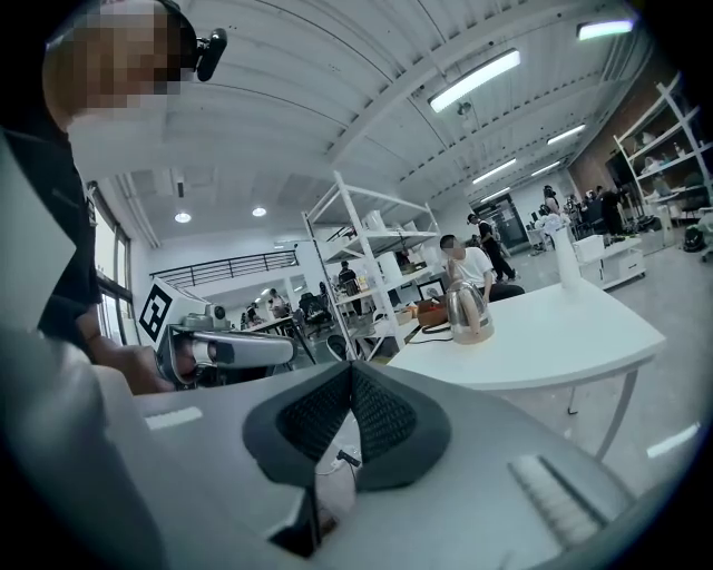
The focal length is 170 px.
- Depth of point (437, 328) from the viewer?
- 73.5 cm.
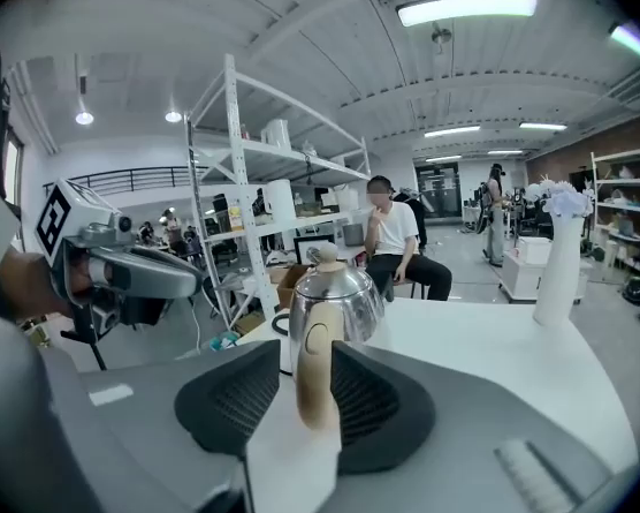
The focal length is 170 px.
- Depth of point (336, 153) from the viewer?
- 220.5 cm.
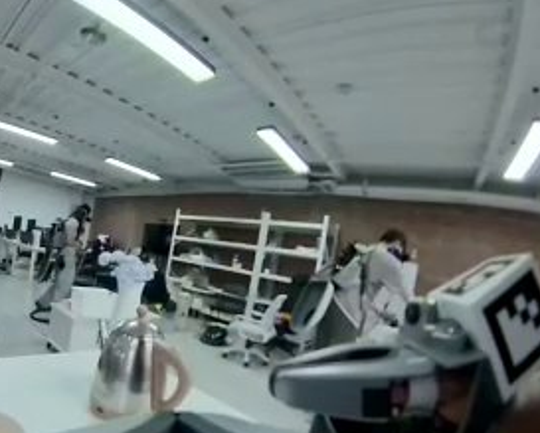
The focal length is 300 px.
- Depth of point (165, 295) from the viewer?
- 426.4 cm.
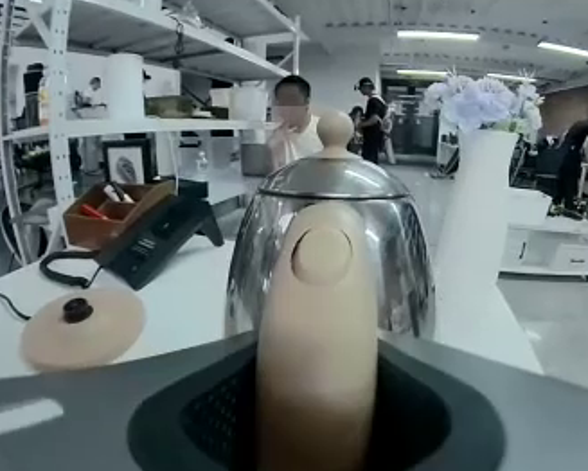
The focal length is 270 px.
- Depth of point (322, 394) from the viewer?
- 8.2 cm.
